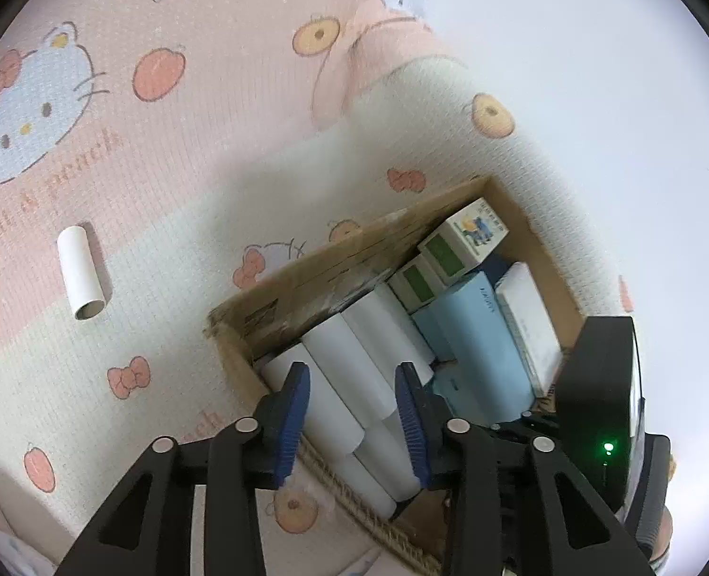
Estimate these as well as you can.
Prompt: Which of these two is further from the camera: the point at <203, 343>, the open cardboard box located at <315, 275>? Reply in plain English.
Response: That's the point at <203, 343>.

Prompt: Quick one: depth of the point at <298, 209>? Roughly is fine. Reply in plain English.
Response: 377 mm from the camera.

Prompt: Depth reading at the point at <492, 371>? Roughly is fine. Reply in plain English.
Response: It's about 240 mm away.

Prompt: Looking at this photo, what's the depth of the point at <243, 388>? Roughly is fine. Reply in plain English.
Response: Approximately 111 mm.

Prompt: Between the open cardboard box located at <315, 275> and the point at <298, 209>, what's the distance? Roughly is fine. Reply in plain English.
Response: Somewhere around 246 mm.

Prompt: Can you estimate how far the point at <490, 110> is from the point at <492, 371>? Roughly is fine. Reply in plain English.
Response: About 271 mm apart.

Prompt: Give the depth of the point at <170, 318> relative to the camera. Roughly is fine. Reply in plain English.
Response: Maybe 265 mm.

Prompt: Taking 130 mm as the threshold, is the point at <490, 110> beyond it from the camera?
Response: yep

